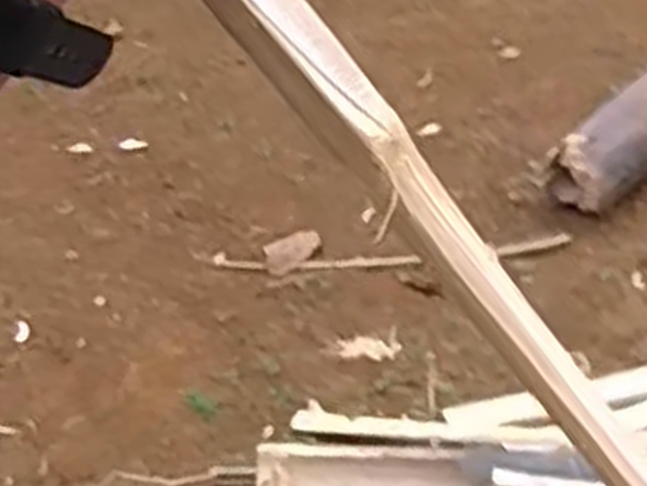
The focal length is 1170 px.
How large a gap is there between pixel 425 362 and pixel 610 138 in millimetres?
440

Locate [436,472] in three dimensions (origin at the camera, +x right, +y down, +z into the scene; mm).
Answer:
(110, 224, 1167)

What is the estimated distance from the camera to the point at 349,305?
1.44 meters

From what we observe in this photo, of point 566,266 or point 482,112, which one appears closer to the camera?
point 566,266

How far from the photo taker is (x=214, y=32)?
1999 millimetres

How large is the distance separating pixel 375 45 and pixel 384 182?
1.57 metres

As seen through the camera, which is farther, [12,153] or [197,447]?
[12,153]

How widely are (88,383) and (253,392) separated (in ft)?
0.62

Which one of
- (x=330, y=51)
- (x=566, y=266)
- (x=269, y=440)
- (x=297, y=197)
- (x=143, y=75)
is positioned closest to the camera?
(x=330, y=51)

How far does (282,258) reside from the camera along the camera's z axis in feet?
4.93

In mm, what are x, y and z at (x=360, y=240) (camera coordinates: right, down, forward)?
(49, -4, 1567)

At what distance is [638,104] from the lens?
1.60 metres

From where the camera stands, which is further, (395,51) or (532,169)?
(395,51)

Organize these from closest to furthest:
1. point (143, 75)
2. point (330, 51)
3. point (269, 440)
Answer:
1. point (330, 51)
2. point (269, 440)
3. point (143, 75)

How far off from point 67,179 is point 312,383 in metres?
0.57

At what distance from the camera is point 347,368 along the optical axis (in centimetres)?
133.8

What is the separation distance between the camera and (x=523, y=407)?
50.60 inches

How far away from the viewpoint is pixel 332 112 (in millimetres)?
423

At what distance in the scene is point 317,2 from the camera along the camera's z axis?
214.4cm

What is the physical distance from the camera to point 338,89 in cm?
42.4

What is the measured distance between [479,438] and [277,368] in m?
0.26

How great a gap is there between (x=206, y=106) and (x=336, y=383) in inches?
27.60

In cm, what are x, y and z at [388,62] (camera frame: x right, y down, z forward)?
(10.7, -29.7, 191.3)
